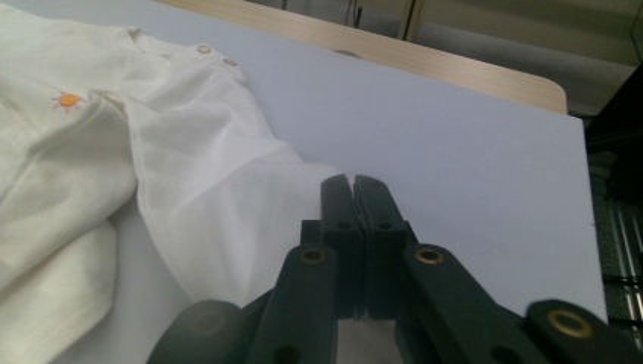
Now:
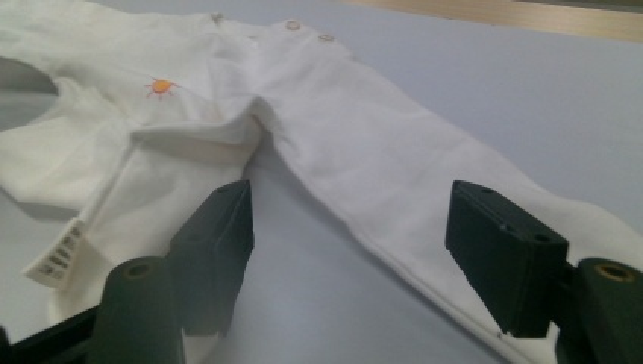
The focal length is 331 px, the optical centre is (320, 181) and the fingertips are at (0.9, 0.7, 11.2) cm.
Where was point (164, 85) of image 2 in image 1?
[72, 100]
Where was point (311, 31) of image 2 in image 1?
[219, 56]
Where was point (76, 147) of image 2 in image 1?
out of view
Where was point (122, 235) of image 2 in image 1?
[13, 238]
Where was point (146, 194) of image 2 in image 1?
[39, 203]
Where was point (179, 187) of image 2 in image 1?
[72, 196]
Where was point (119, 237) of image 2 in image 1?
[10, 239]
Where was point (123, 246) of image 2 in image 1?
[15, 247]
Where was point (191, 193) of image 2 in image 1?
[84, 201]
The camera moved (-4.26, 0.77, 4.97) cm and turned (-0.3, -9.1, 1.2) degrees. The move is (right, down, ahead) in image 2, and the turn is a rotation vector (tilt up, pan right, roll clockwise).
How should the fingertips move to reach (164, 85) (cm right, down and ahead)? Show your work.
Match in image 1: (72, 100)
Lens distortion: small
With the camera's turn undone = (72, 100) rotated by (0.3, 9.1, -1.2) degrees = (144, 110)
Parallax in y = 110 − 85 = 25 px
Pixels from centre = 110 − 181 = -71 px
Depth = (focal length × move down − pixels from centre × move ahead) / parallax = (331 × 0.77 − (-71) × 4.97) / 25 = (254.87 − (-352.87)) / 25 = 607.74 / 25 = 24.3 cm
Right of the camera ≈ -11.6 cm
Down from the camera ≈ -7.1 cm
Offset = (right, down, depth) − fingertips = (-11.6, -7.1, 24.3) − (0.9, 0.7, 11.2) = (-12.5, -7.8, 13.1) cm
Between the fingers? no
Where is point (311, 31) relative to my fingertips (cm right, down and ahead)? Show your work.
Match in image 1: (219, 56)
Lens distortion: small
With the camera's turn undone = (219, 56) rotated by (0.3, 9.1, -1.2) degrees = (272, 60)
Parallax in x = 272 − 311 = -39 px
Pixels from centre = 272 − 320 = -48 px
Depth = (focal length × move right − pixels from centre × move ahead) / parallax = (331 × (-4.26) − (-48) × 4.97) / (-39) = (-1410.06 − (-238.56)) / (-39) = -1171.5 / (-39) = 30.0 cm
Right of the camera = (x − centre x) × depth / focal length = (311 − 320) × 30.0 / 331 = -0.8 cm
Down from the camera = (y − centre y) × depth / focal length = (31 − 181) × 30.0 / 331 = -13.6 cm
Offset = (right, down, depth) − fingertips = (-0.8, -13.6, 30.0) − (0.9, 0.7, 11.2) = (-1.7, -14.3, 18.8) cm
Between the fingers? no
